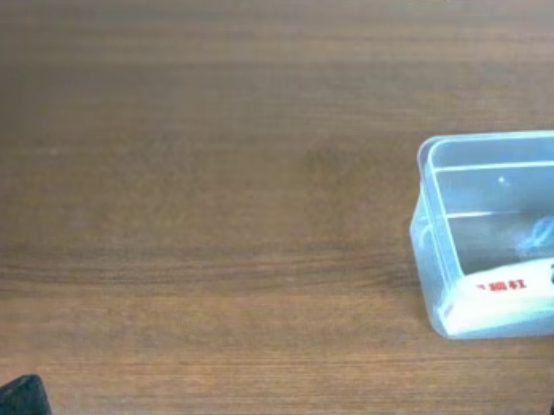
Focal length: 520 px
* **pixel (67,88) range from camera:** 55.1 centimetres
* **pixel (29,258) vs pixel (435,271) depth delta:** 6.2 centimetres
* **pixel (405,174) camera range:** 48.3 centimetres
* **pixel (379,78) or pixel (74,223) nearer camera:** pixel (74,223)
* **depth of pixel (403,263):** 42.9 centimetres
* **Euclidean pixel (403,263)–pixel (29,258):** 31.1 centimetres
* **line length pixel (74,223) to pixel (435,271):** 30.4 centimetres
